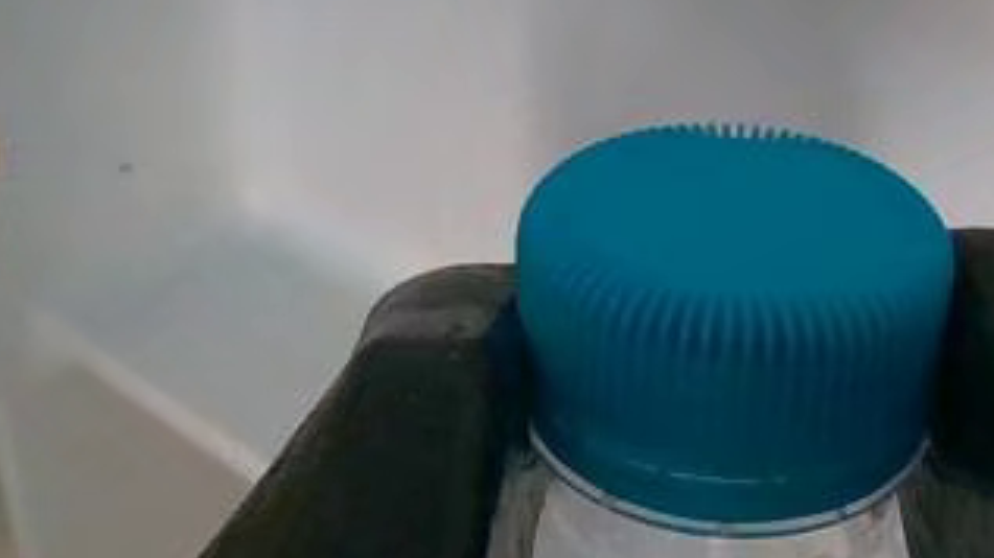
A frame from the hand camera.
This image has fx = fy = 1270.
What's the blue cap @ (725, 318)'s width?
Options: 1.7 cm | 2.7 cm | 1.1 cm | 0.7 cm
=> 2.7 cm
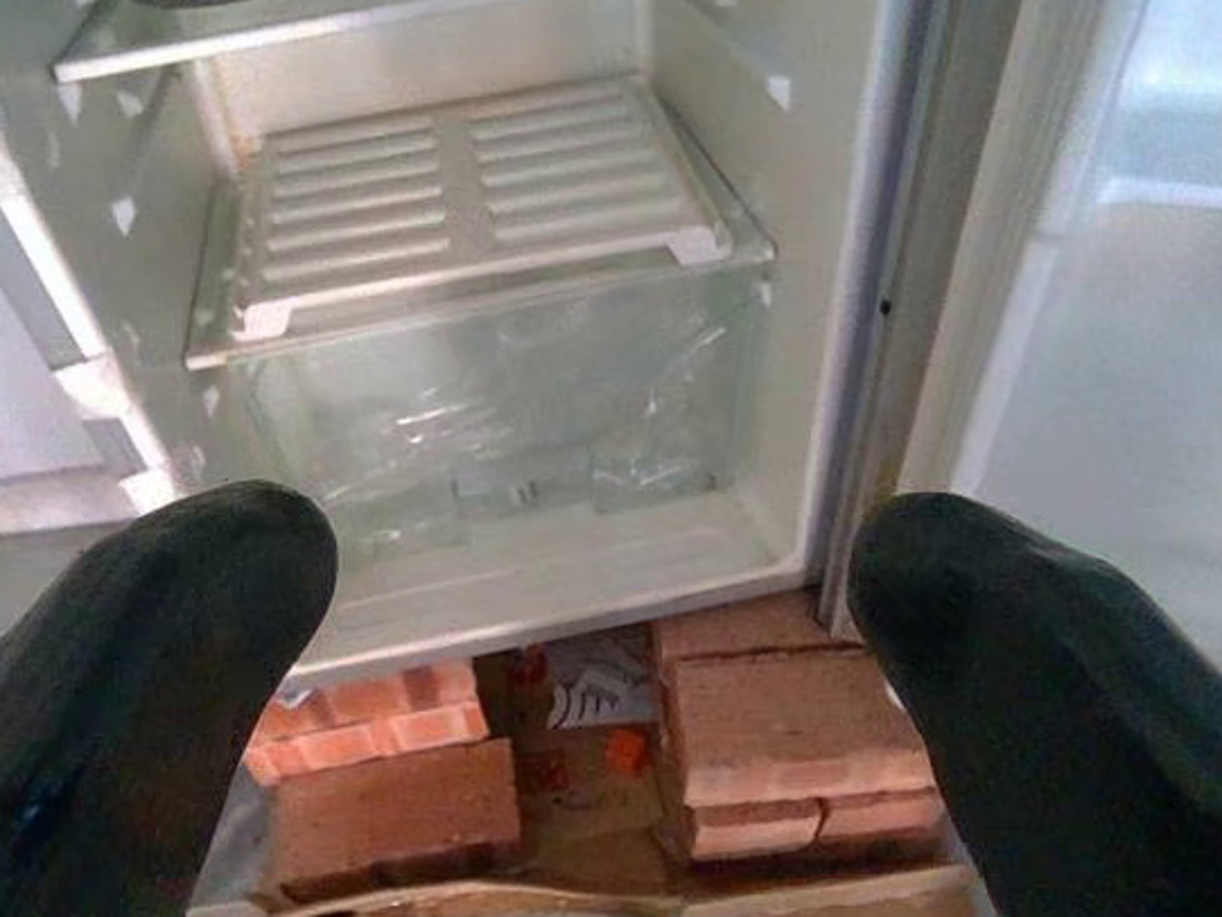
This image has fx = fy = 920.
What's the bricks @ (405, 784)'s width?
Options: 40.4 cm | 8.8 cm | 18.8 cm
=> 8.8 cm
